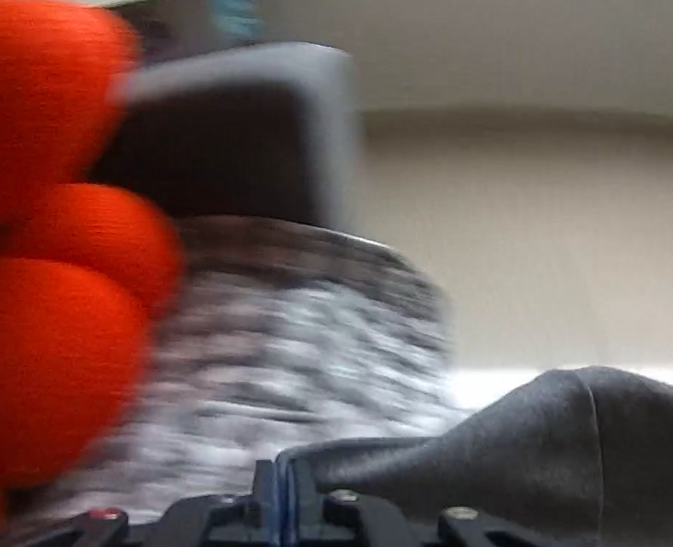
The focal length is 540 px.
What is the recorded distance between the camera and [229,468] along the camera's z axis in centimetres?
23.8

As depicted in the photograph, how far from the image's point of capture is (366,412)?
0.297 m

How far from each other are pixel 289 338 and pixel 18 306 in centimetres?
16.0

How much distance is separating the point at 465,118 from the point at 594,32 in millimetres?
596

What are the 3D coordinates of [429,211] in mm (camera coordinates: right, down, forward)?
(236, -159, 1364)

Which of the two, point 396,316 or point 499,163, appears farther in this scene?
point 499,163

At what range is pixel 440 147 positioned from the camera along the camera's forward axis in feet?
5.666

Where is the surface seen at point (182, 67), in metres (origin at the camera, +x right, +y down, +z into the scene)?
(-0.126, -0.179, 0.428)

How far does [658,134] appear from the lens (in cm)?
171.9

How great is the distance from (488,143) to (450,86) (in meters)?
0.273

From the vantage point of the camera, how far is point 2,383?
20.4 cm

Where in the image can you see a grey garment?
(612, 472)

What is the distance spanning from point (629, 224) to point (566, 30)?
33.60 inches

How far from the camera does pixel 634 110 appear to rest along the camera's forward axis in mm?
1749

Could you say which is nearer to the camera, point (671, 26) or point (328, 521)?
point (328, 521)

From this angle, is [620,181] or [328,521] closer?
[328,521]

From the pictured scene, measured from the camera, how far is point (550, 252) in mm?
1143

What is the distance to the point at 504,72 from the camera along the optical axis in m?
1.773

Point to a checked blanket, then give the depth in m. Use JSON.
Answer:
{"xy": [285, 356], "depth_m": 0.312}
